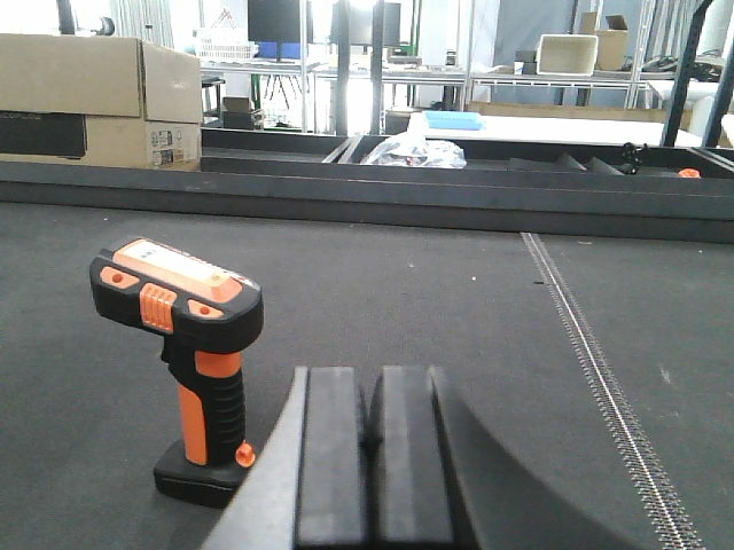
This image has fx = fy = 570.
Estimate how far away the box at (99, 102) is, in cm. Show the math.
True span ≈ 21.2 cm
Edge pixels: (98, 164), (101, 37)
Span in the image = √((101 − 98)² + (164 − 37)²) = 127 px
Distance = focal length × true span ÷ span in the image = 570 × 21.2 ÷ 127 = 95.1 cm
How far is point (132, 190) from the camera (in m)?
1.00
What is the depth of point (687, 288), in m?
0.76
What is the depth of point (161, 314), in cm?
34.5
